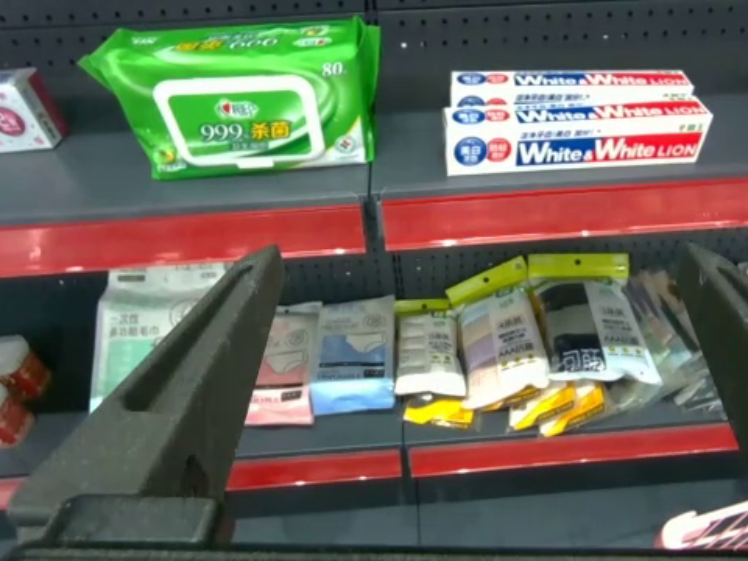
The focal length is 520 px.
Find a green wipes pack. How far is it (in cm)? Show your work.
Position in the image: (246, 98)
Opposite edges: (122, 105), (375, 92)
Size in the image = √((375 − 122)² + (105 − 92)²) = 253 px
Actual size ≈ 18.1 cm
Distance from the camera = focal length × actual size / size in the image = 520 × 18.1 / 253 = 37.2 cm
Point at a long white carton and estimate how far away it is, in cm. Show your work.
Position in the image: (631, 133)
Opposite edges: (447, 142), (708, 130)
Size in the image = √((708 − 447)² + (142 − 130)²) = 261 px
Actual size ≈ 20.0 cm
Distance from the camera = focal length × actual size / size in the image = 520 × 20.0 / 261 = 39.8 cm
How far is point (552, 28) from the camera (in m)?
0.582
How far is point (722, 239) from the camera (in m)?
0.843
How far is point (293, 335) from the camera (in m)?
0.759
